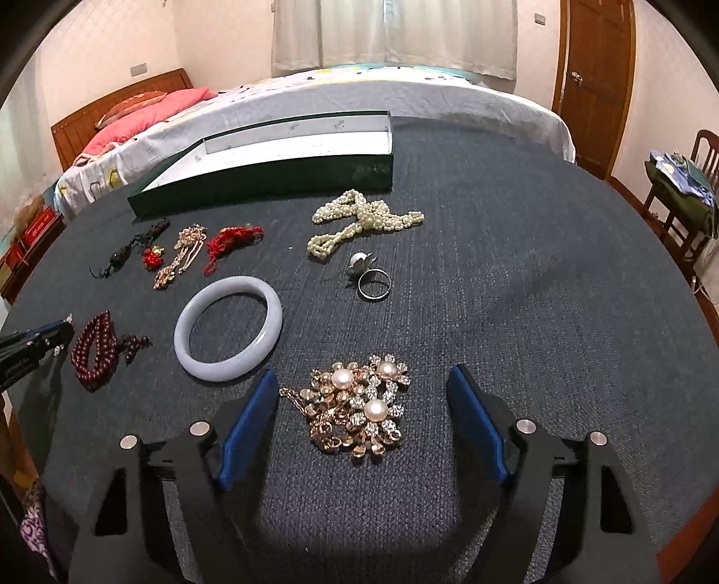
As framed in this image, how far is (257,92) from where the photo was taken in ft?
2.263

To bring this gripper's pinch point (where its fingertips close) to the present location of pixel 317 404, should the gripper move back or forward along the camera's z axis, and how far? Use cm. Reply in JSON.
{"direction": "back", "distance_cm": 2.0}

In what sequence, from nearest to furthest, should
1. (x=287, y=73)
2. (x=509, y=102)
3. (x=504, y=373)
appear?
(x=504, y=373) < (x=509, y=102) < (x=287, y=73)

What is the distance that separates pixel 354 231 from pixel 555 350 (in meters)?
0.149

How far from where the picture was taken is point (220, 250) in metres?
0.183

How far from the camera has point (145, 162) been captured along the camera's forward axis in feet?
1.877

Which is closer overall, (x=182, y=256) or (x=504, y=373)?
(x=504, y=373)

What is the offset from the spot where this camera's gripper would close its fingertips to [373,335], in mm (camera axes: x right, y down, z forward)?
(4, -19, 9)

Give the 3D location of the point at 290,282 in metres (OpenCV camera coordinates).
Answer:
(-0.045, -0.012, 0.165)

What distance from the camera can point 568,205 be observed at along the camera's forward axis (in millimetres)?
225

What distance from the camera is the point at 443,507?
0.083 meters

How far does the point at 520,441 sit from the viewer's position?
0.063 metres

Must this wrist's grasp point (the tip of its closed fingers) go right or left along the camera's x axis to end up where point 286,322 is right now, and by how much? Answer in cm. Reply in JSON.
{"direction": "left", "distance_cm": 4.2}

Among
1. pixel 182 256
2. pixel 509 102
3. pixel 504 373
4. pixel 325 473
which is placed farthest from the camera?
pixel 509 102

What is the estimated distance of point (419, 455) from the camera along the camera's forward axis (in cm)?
9.9

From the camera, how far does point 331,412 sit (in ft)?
0.354

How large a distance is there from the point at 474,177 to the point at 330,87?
1.411 ft

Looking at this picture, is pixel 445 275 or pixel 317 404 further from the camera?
pixel 445 275

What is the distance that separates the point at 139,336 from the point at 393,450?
6.86 inches

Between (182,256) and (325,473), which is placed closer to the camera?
(325,473)

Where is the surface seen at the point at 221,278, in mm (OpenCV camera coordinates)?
(-98, -16, 172)

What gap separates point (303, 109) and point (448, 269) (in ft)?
1.801

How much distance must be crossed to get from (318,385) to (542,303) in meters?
0.137

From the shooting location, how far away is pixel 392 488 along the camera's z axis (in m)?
0.090

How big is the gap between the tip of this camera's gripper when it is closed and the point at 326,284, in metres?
0.062

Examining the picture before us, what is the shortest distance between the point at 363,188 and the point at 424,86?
41.7 centimetres

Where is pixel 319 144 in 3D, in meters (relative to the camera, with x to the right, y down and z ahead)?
(-0.059, -0.214, 0.330)
